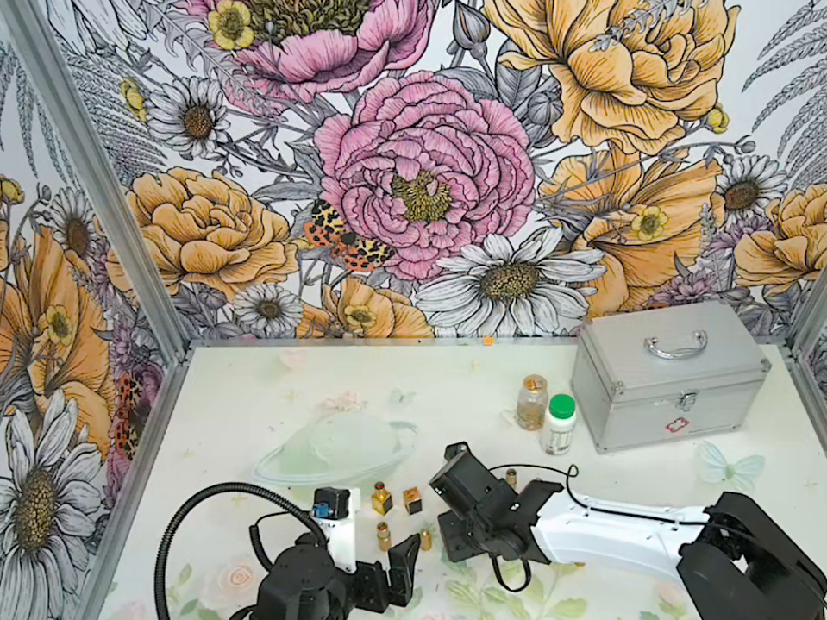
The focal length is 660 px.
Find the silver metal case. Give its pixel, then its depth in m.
(647, 376), 0.993 m
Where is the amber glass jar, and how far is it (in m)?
(533, 403), 1.081 m
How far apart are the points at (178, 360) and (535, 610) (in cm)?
83.2
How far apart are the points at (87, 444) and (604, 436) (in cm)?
79.5
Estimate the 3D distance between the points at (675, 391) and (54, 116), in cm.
97.2
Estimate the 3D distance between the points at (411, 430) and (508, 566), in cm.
29.2
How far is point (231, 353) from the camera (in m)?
1.251
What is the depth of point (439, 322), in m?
1.253
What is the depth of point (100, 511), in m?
1.027
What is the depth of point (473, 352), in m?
1.264
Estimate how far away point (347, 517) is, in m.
0.711
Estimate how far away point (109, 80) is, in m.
0.901
